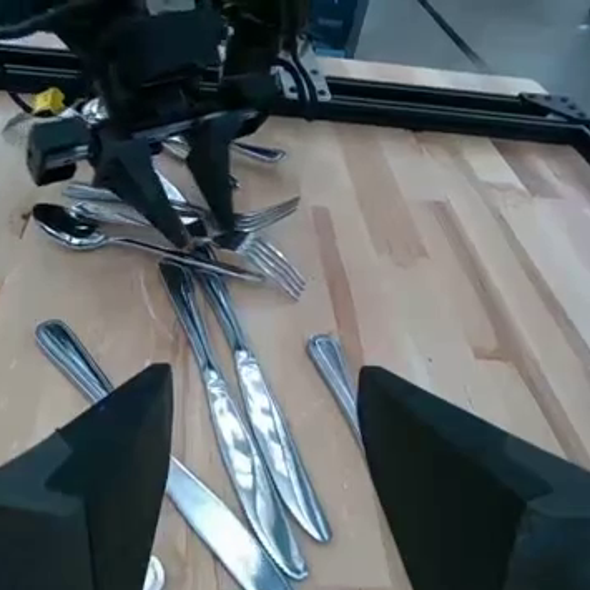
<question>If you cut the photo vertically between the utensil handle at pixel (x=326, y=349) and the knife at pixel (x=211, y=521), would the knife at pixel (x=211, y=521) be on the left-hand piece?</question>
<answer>yes</answer>
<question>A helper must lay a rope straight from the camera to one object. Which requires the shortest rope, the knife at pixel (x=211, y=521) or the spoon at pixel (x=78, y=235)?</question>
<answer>the knife</answer>
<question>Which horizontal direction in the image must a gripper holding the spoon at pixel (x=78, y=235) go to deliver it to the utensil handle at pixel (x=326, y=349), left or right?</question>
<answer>right</answer>
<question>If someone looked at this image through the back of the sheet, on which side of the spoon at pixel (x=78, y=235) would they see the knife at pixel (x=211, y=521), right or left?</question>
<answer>left</answer>
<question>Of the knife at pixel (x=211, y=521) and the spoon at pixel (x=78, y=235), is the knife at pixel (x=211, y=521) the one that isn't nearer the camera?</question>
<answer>no</answer>
